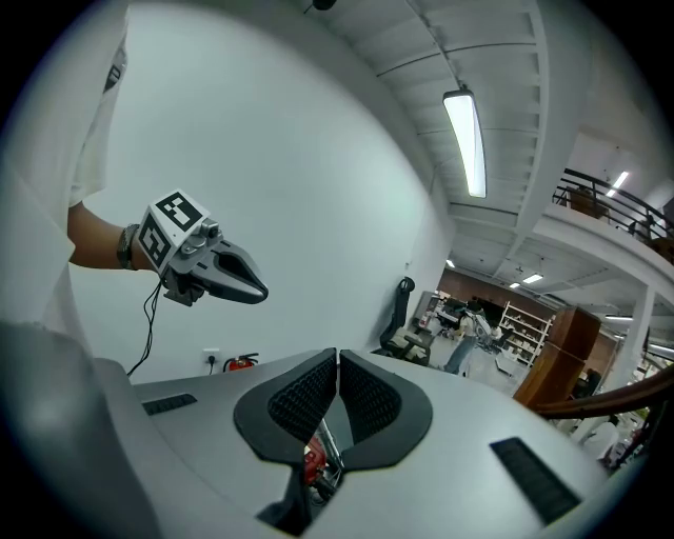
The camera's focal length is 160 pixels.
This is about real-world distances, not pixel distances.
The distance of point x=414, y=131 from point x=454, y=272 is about 6.153 m.
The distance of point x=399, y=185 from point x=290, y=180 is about 0.997 m.
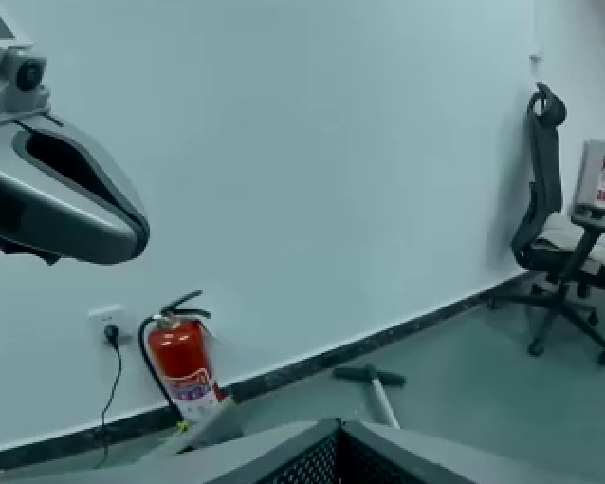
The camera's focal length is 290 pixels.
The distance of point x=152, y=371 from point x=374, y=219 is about 0.784 m.
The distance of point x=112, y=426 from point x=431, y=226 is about 1.282 m.
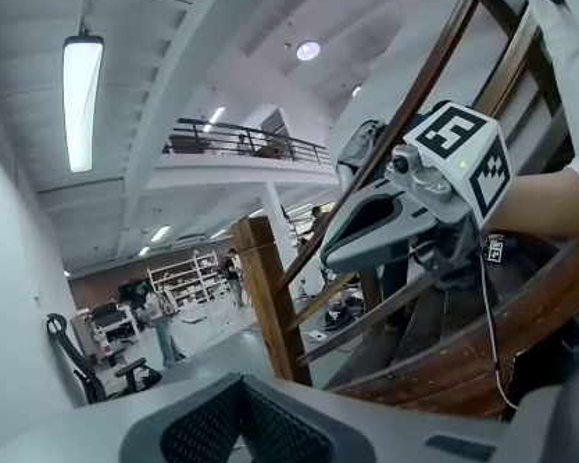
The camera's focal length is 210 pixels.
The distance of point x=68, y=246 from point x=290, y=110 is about 7.062 m.
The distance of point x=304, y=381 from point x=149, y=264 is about 6.200 m.
